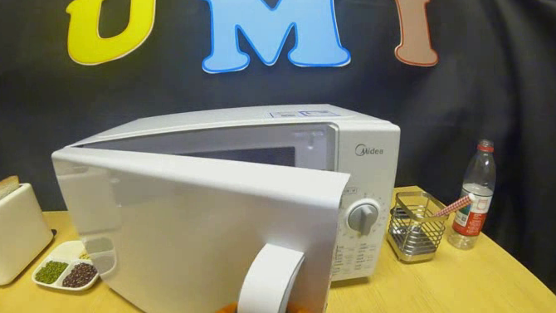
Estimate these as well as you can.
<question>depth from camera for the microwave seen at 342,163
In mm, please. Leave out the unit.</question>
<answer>274</answer>
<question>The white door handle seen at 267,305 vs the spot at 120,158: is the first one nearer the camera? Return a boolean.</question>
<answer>True</answer>
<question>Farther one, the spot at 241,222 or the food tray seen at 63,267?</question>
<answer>food tray seen at 63,267</answer>
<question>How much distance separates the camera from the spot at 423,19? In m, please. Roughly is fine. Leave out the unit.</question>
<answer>0.56</answer>
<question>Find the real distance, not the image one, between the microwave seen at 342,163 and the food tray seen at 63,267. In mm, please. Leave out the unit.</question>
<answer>513</answer>
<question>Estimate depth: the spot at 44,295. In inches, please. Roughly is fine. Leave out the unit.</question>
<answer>10</answer>
